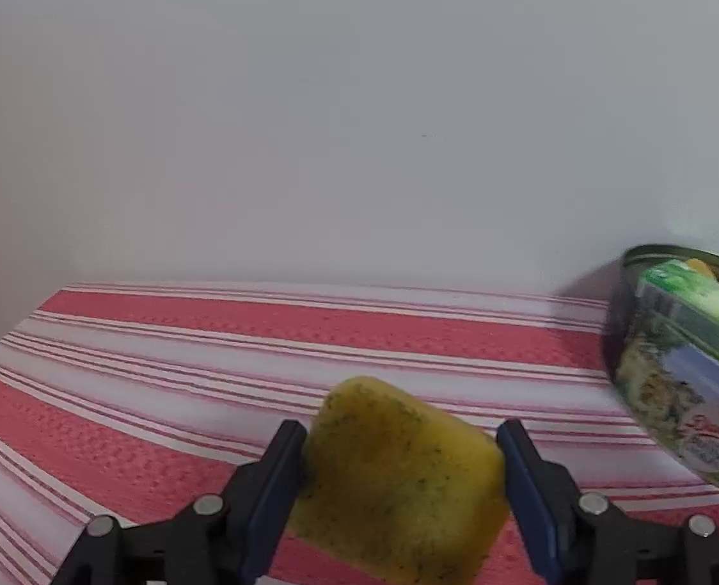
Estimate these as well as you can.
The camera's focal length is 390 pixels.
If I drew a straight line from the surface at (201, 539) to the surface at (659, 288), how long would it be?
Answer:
9.8 in
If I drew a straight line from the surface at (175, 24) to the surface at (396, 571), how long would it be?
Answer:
17.2 in
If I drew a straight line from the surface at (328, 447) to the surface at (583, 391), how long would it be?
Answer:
8.6 in
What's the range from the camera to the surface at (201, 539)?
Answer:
2.4 in
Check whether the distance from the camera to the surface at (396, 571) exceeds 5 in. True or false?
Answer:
false
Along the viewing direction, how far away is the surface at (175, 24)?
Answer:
11.3 in
